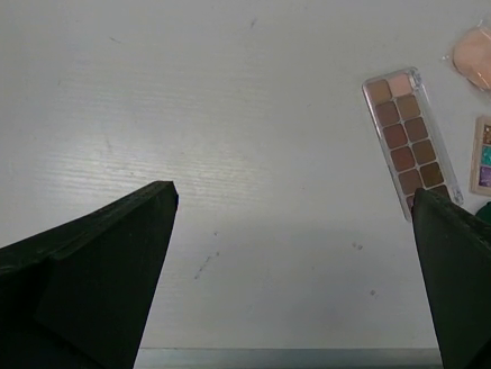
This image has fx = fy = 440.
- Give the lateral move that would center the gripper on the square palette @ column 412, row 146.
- 9.6cm to the right
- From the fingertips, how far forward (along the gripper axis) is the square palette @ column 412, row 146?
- 16.6cm
